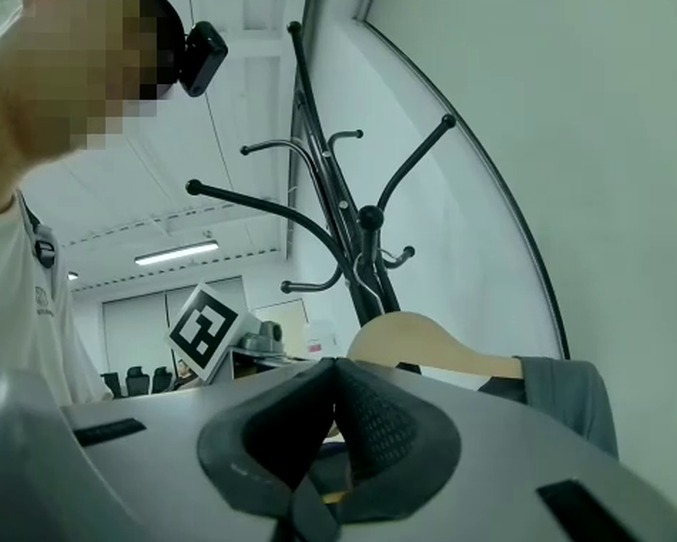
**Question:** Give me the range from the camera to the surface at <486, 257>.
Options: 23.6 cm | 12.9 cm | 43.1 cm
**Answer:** 43.1 cm

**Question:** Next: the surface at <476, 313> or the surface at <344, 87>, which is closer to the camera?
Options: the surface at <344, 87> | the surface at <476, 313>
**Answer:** the surface at <476, 313>

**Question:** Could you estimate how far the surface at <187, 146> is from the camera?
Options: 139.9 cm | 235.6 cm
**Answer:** 139.9 cm

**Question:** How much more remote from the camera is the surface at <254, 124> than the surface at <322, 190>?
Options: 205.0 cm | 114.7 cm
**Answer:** 114.7 cm

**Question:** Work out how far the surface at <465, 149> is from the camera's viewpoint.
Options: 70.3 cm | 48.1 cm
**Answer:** 48.1 cm

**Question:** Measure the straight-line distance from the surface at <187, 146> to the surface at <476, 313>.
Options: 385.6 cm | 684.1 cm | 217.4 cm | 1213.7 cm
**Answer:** 217.4 cm

